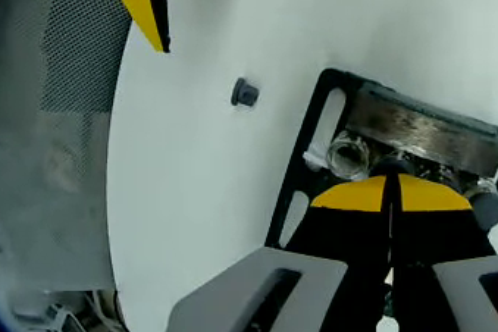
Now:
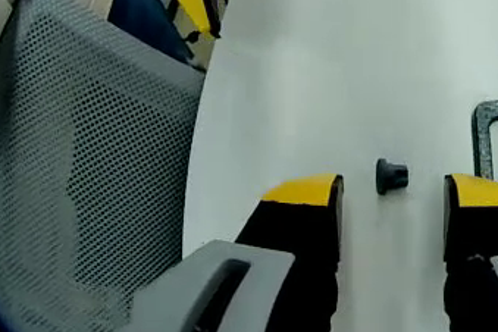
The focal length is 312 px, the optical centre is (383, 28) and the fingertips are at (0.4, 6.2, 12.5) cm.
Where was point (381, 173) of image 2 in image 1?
[237, 89]
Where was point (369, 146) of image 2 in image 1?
[241, 62]
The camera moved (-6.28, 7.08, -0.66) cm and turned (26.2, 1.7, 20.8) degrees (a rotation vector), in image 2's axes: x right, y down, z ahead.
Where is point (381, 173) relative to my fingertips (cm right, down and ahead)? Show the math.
Same point in image 1: (237, 89)
Lens distortion: significant, but it mostly cancels in the depth
With the camera's turn undone = (237, 89) rotated by (-26.2, -1.7, -20.8) degrees = (254, 337)
Disparity in y = 337 - 173 = 164 px
Pixels from centre = 337 - 28 = 309 px
Depth = (focal length · move down - pixels from centre · move ahead) / disparity = (312 · 7.08 - 309 · (-0.66)) / 164 = (2208.96 - (-203.94)) / 164 = 2412.9 / 164 = 14.7 cm
Right of the camera ≈ -0.1 cm
Down from the camera ≈ 7.4 cm
From the fingertips = (right, down, depth) - fingertips = (-0.1, 7.4, 14.7) - (0.4, 6.2, 12.5) = (-0.5, 1.2, 2.2) cm
Between the fingers? no
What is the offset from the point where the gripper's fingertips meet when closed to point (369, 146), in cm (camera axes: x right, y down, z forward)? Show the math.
Same point in image 1: (241, 62)
Lens distortion: significant, but it mostly cancels in the depth
With the camera's turn undone = (241, 62) rotated by (-26.2, -1.7, -20.8) degrees = (253, 293)
Disparity in y = 293 - 146 = 147 px
Pixels from centre = 293 - 28 = 265 px
Depth = (focal length · move down - pixels from centre · move ahead) / disparity = (312 · 7.08 - 265 · (-0.66)) / 147 = (2208.96 - (-174.9)) / 147 = 2383.86 / 147 = 16.2 cm
Right of the camera ≈ -0.8 cm
Down from the camera ≈ 6.5 cm
From the fingertips = (right, down, depth) - fingertips = (-0.8, 6.5, 16.2) - (0.4, 6.2, 12.5) = (-1.2, 0.3, 3.7) cm
Between the fingers? no
